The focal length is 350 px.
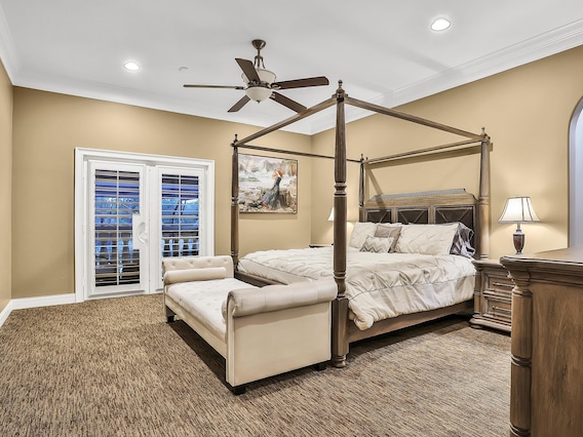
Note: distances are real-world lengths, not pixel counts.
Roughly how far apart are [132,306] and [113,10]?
3.47m

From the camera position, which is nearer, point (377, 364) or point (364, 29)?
point (377, 364)

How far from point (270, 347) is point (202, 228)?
3.90 meters

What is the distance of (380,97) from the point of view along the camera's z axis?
5.39 m

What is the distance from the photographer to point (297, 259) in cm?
382

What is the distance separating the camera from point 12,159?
15.2 feet

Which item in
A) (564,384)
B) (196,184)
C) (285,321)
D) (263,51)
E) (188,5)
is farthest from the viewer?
(196,184)

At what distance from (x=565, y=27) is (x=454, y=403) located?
3653 millimetres

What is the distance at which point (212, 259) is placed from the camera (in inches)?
170

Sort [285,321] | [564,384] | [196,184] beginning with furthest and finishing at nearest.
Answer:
[196,184] > [285,321] > [564,384]

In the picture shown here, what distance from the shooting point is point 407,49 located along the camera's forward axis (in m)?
3.89

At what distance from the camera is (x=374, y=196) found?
5622 mm

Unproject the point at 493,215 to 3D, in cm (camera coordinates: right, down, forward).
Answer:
(241, -3, 412)

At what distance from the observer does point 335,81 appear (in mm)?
4845

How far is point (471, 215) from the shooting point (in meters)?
4.23

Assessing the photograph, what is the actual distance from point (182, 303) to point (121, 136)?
3.23 meters

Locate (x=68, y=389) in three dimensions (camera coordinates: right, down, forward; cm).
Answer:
(-153, 117, 245)

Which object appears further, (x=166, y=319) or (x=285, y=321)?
(x=166, y=319)

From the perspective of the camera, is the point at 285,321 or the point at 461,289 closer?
the point at 285,321

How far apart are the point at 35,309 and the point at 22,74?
9.92 ft

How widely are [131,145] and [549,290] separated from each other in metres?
5.58

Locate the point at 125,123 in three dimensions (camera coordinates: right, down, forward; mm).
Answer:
(-2498, -1434, 5371)

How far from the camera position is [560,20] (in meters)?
3.26
